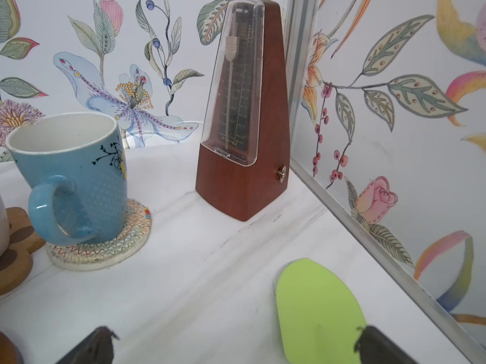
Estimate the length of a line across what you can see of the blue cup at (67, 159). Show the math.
Real size ≈ 11.9 cm
Edges: (59, 114), (83, 244)
Apparent size = √((83 − 59)² + (244 − 114)²) = 132 px
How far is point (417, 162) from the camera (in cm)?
28.1
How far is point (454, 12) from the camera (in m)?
0.23
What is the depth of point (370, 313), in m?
0.21
